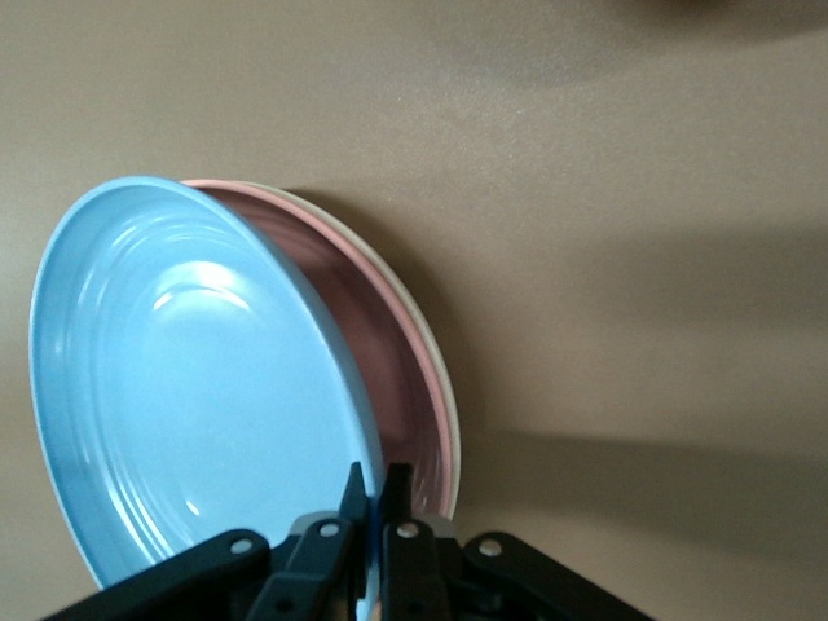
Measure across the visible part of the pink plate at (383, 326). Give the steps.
Actual span ≈ 12.7 cm
Edges: (261, 187), (458, 469)
Apparent span = sqrt((458 - 261)^2 + (469 - 187)^2) = 344 px
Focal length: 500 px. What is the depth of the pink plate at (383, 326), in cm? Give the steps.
Distance from the camera = focal length * actual span / apparent span = 500 * 12.7 / 344 = 18.5 cm
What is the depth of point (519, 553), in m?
0.108
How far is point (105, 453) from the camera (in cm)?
22.3
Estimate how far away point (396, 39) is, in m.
0.188
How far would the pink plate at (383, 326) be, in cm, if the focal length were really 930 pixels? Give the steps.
Distance from the camera = focal length * actual span / apparent span = 930 * 12.7 / 344 = 34.3 cm
